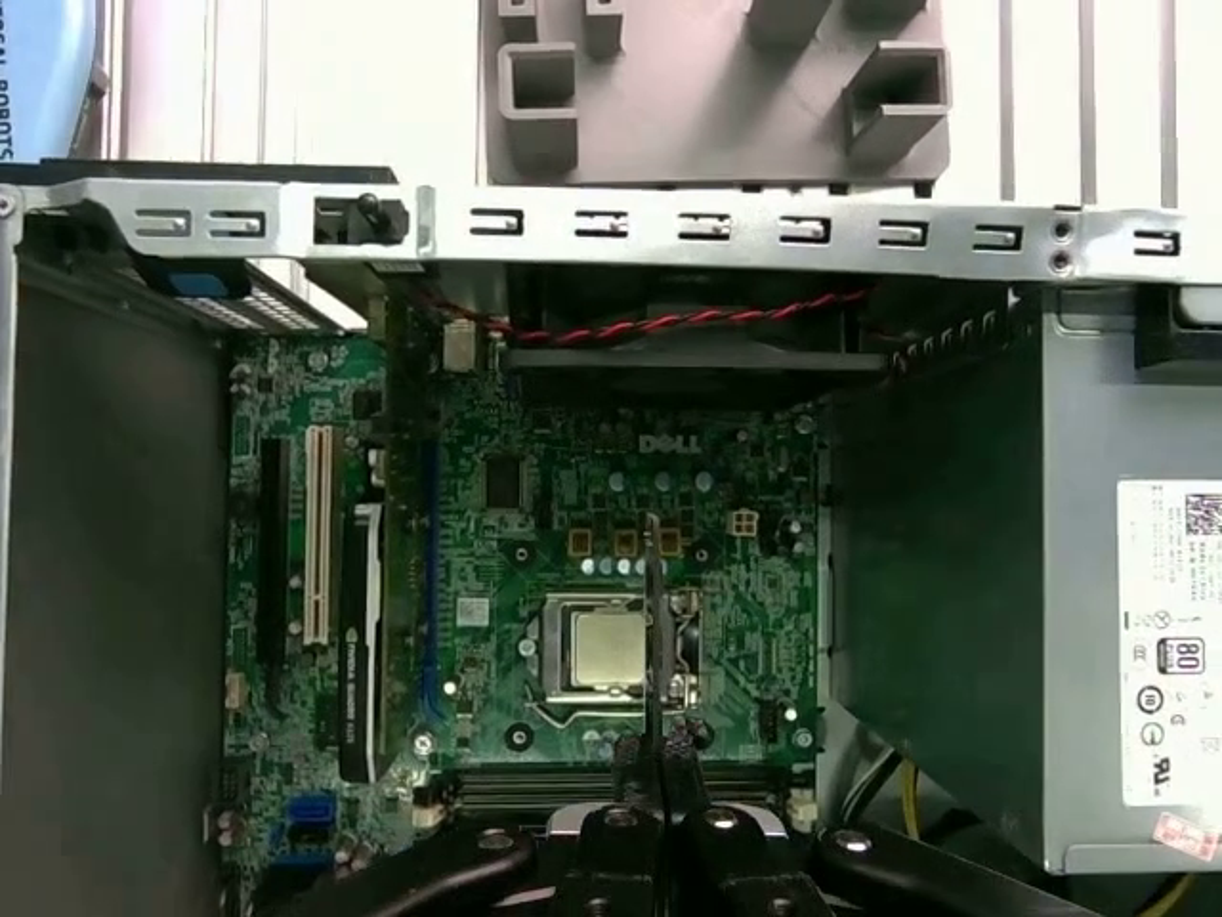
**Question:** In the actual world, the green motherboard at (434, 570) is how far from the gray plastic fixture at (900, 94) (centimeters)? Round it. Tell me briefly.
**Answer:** Roughly 28 cm in a straight line.

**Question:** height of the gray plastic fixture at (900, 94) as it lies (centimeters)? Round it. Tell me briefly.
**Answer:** Its top is 4 cm up.

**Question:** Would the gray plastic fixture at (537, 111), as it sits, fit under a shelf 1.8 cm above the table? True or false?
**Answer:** False.

